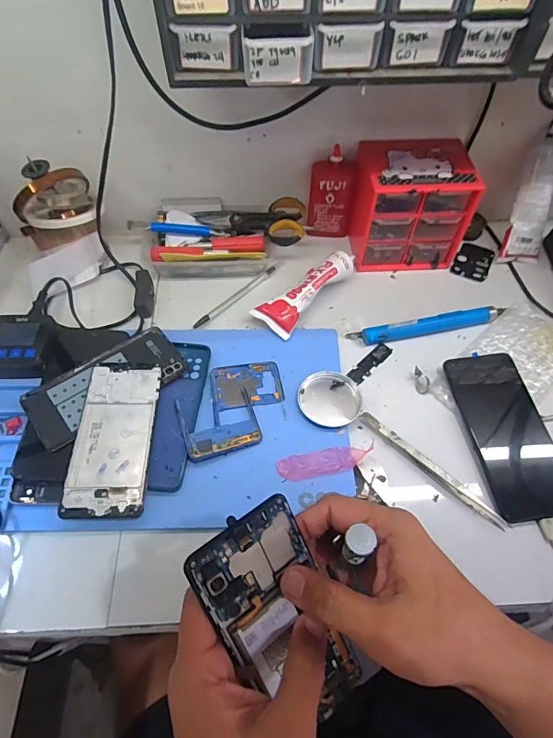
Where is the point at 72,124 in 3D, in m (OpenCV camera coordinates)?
(-0.235, -0.282, 0.484)

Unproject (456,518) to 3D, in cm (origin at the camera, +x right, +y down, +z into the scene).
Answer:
(16.4, 13.7, 38.4)

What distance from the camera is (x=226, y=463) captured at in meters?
0.40

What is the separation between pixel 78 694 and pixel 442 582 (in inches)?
41.27

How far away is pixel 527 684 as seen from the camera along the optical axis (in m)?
0.22

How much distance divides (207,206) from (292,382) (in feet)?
0.93

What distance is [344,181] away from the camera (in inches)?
20.58

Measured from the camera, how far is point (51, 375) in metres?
0.43

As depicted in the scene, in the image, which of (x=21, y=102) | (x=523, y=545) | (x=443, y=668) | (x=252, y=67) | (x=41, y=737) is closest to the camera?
(x=443, y=668)

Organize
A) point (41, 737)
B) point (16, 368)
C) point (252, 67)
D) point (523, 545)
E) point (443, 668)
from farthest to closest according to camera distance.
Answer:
point (41, 737) → point (16, 368) → point (523, 545) → point (252, 67) → point (443, 668)

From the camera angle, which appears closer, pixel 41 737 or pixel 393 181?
pixel 393 181

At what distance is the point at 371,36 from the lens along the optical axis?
1.055 ft

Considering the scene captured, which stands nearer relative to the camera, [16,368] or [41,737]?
[16,368]

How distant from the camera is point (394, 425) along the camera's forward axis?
435 mm

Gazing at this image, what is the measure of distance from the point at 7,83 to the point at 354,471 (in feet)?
1.82

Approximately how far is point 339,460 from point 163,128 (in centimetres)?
42.8

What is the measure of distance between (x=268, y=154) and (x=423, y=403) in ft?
1.15

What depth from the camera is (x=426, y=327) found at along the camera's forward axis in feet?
1.57

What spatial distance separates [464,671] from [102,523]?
0.30 metres

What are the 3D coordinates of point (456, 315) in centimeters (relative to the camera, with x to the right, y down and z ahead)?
(20.9, -6.2, 48.6)

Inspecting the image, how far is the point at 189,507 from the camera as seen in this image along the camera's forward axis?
38.0cm

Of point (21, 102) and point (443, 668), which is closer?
point (443, 668)

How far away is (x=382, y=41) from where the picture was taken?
327 millimetres
